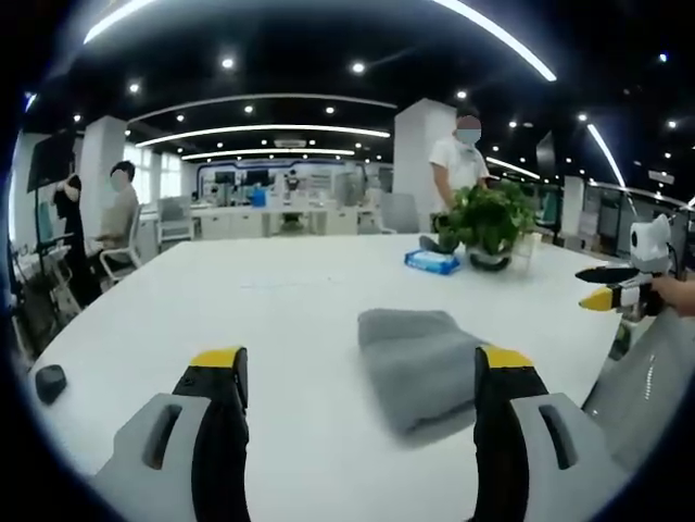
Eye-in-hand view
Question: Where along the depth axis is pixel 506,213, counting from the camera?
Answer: 60.3 centimeters

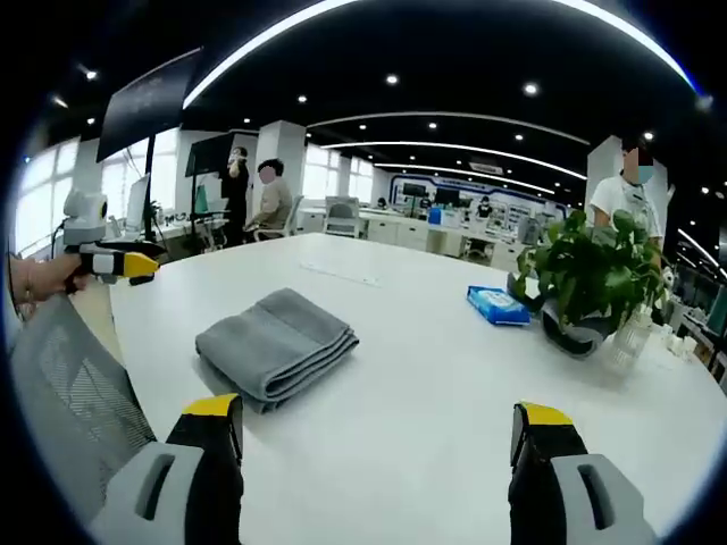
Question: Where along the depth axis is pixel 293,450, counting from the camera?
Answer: 17.9 centimeters

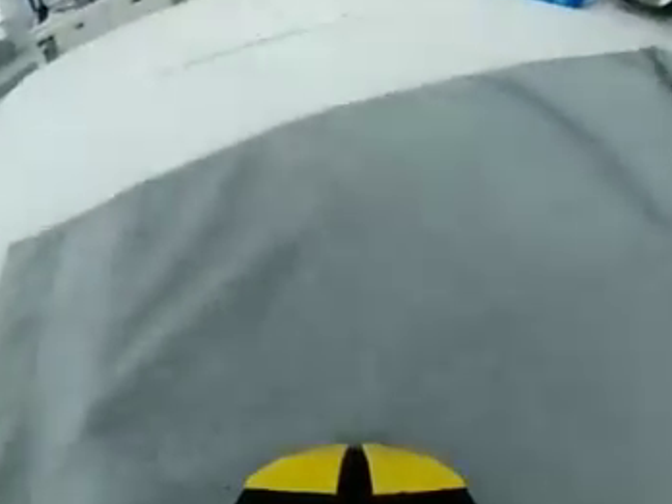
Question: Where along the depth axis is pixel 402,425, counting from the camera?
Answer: 12.4 centimeters

